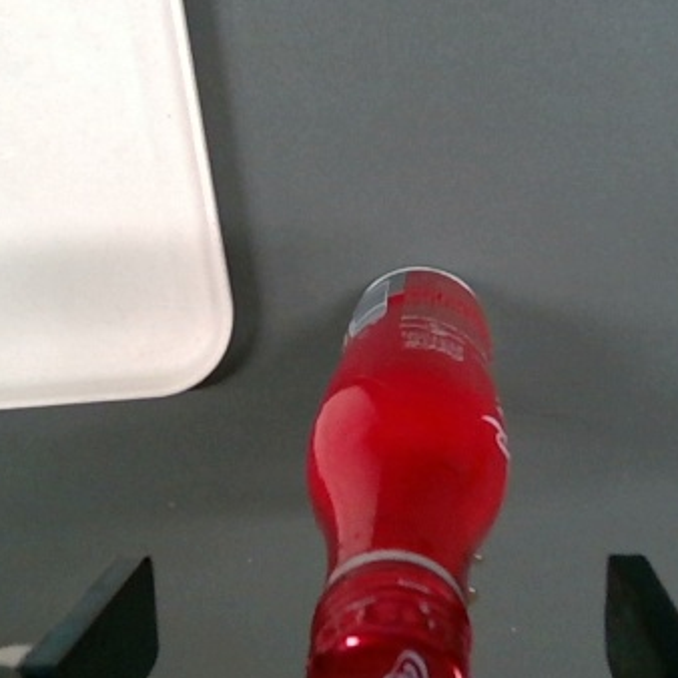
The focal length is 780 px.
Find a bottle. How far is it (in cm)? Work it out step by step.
Pixel: (408, 450)
Opposite edges: (313, 502), (492, 522)
Span in pixels = √((492 - 313)² + (522 - 502)²) = 180 px
Actual span ≈ 4.0 cm
Depth = focal length · actual span / span in pixels = 780 · 4.0 / 180 = 17.3 cm
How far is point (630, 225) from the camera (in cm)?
28.5
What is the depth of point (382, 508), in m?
0.152
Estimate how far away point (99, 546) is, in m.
0.324
